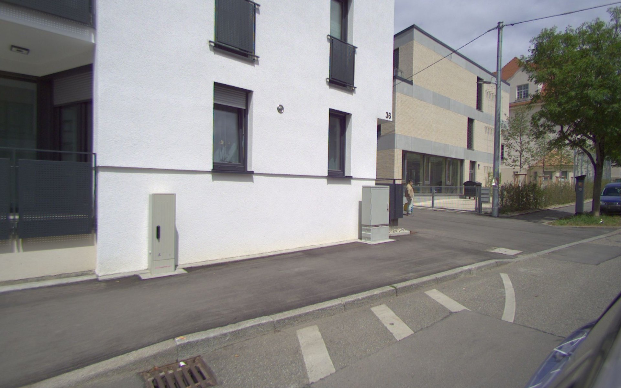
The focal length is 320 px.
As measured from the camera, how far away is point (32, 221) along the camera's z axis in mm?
4308

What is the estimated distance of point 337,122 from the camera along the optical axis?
8486mm

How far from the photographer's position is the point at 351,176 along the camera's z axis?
811cm

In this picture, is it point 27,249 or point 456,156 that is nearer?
point 27,249

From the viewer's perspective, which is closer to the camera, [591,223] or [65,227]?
[65,227]

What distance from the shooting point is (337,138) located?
8447mm

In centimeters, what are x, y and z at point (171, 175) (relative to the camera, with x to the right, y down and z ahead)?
(-233, -30, 537)

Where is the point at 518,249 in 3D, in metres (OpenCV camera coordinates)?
(5.00, 1.28, 7.82)

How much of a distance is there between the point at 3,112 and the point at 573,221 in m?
17.4

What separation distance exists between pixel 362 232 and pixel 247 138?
388 centimetres

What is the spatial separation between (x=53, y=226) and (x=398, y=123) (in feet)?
63.8

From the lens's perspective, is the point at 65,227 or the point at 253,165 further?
the point at 253,165

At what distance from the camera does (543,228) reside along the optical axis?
11.4m

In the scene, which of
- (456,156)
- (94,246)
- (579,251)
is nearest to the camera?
(94,246)

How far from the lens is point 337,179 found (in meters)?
7.91

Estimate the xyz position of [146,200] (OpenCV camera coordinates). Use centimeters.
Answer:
(-263, 10, 512)

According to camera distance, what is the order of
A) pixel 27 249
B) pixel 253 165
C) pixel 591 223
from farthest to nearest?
pixel 591 223 > pixel 253 165 > pixel 27 249

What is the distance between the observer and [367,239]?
26.8 feet

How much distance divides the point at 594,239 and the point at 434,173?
815 inches

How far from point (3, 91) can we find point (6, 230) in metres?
3.18

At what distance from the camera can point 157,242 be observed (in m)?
4.95

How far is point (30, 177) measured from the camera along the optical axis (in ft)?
13.9

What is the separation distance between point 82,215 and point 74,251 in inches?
21.0
